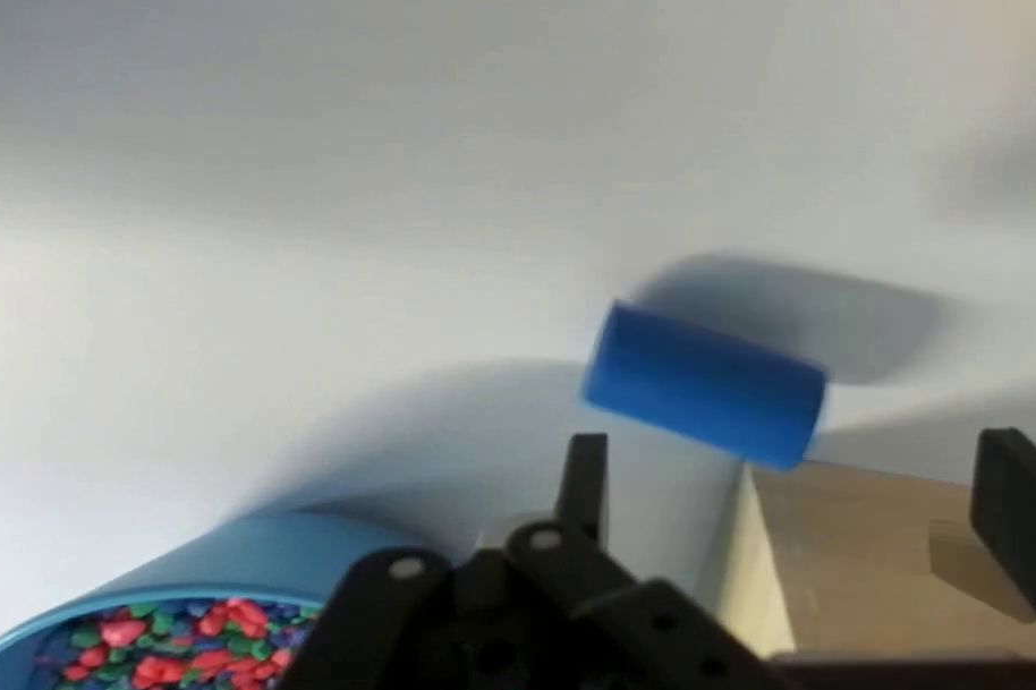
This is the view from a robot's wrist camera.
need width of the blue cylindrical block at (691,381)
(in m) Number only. 0.030
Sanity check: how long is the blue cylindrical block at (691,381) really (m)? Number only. 0.065
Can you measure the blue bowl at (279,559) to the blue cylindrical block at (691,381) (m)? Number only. 0.120
